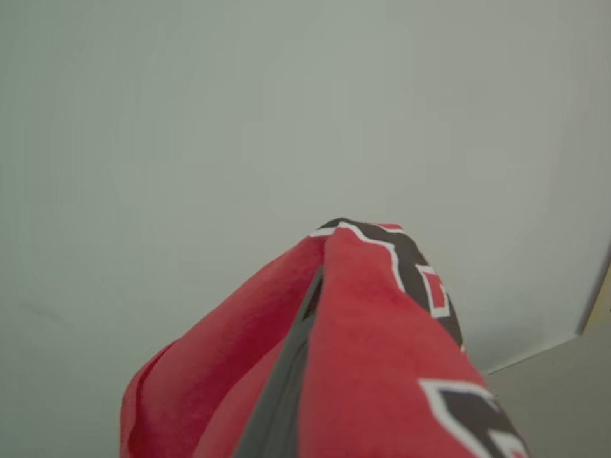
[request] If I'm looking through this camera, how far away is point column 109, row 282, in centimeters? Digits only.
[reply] 37
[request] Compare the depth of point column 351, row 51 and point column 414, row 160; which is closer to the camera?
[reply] point column 351, row 51
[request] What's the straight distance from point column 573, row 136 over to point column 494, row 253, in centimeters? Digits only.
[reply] 26
